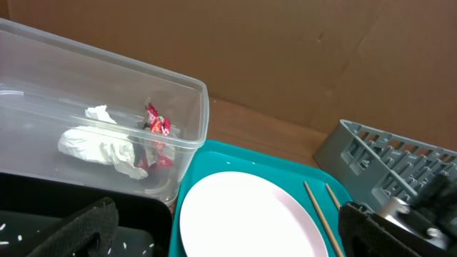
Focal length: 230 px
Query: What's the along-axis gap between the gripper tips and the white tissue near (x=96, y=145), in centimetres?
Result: Approximately 17.1 cm.
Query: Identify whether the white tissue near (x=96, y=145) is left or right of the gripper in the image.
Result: For the white tissue near (x=96, y=145), it's left.
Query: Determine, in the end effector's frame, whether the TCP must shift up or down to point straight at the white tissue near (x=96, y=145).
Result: Move the gripper down.
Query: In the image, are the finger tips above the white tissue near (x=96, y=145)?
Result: No.
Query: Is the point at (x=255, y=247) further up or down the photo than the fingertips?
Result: The point at (x=255, y=247) is further down in the photo.
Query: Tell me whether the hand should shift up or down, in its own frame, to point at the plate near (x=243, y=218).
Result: The gripper should go down.
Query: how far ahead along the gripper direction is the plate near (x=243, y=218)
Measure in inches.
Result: Still 5.8 in.
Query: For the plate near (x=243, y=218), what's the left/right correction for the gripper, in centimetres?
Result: About 1.9 cm right, I think.
